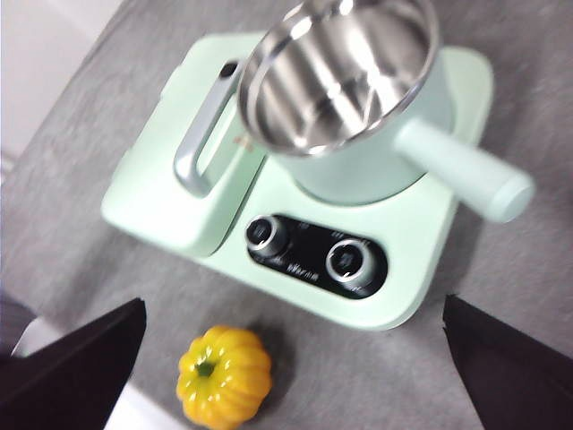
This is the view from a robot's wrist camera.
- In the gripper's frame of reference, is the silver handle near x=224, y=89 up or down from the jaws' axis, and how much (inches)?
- Up 1.8 inches
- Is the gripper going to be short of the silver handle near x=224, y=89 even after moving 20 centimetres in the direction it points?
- Yes
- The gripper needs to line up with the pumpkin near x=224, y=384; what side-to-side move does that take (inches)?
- Left 2.2 inches
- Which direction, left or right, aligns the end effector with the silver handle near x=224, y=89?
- Left
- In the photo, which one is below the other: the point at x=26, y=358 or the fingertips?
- The point at x=26, y=358
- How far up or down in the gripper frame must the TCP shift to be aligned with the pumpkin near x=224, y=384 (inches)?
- Down 6.8 inches
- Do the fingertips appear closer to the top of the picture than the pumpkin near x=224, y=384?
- Yes
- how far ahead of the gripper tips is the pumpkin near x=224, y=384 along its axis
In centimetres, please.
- Roughly 15.0 centimetres
